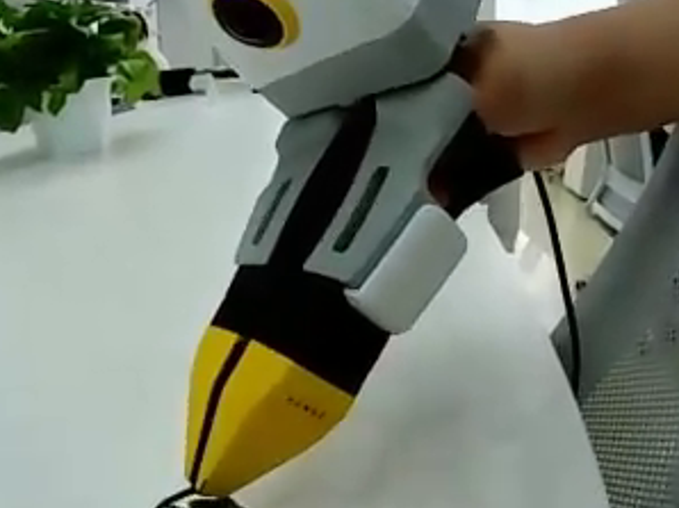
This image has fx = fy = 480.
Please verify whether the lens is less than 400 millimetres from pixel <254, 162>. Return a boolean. false
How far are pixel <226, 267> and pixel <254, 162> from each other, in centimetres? around 32.4 centimetres
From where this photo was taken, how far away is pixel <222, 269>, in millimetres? around 315 millimetres
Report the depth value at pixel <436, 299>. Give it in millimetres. around 302 millimetres
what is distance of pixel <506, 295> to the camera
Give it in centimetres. around 31.8 centimetres
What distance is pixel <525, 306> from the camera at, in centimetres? around 30.6 centimetres
